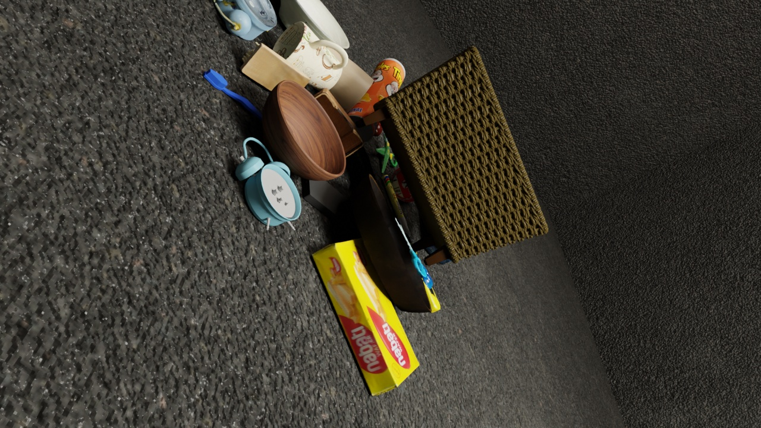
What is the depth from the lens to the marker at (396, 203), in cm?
106.8
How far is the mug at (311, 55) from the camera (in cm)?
88.4
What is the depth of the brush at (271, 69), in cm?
81.9
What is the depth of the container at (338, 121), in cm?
90.8
